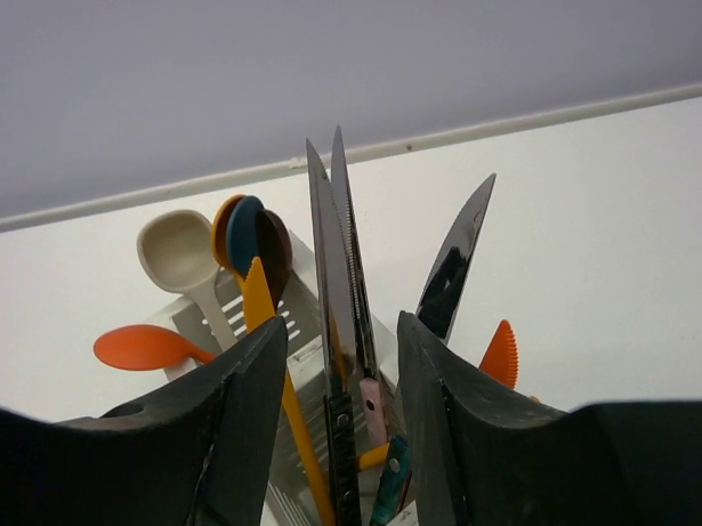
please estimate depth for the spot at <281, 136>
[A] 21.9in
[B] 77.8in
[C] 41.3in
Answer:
A
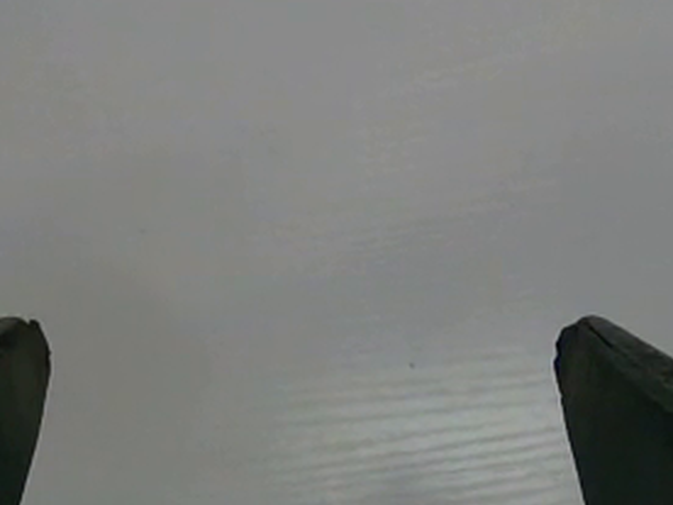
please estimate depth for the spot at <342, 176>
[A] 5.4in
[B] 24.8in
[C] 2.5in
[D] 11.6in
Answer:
D
